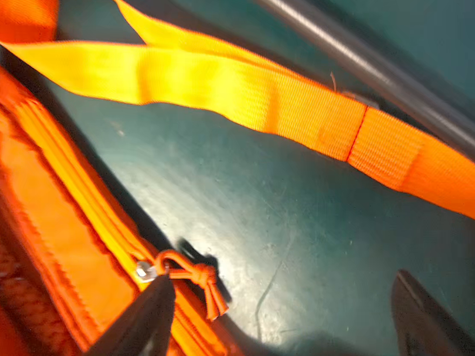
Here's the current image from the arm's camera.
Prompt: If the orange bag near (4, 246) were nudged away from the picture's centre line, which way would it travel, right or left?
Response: Left

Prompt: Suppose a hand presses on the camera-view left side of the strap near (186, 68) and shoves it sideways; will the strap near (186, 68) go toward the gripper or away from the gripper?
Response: Toward the gripper

